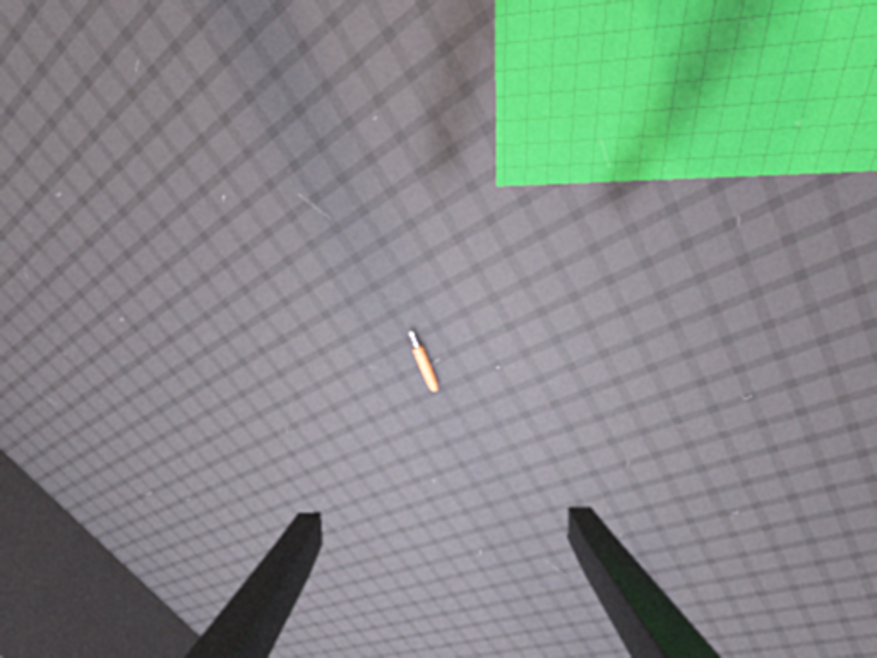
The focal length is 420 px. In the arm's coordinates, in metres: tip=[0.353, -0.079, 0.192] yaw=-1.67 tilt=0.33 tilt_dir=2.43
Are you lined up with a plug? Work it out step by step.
Plug: pixel (423, 362)
Going straight down, the gripper lands at: (486, 331)
Offset right in the image ~ -0.046 m
Offset up in the image ~ -0.026 m
Image right, in the arm's axes = (cos(yaw), sin(yaw)) = (cos(-1.67), sin(-1.67)) = (-0.099, -0.995)
Image up, in the arm's axes = (-sin(yaw), cos(yaw)) = (0.995, -0.099)
Move = offset right * image right + offset up * image up = -0.046 * (-0.099, -0.995) + (-0.026) * (0.995, -0.099) = (-0.021, 0.048) m
Target = tip + move = (0.353, -0.079) + (-0.021, 0.048) = (0.332, -0.031) m
Distance to move = sqrt((-0.021)**2 + 0.048**2) = 0.052 m
Lined up (within 0.02 m)? 0.052 >= 0.02, so no
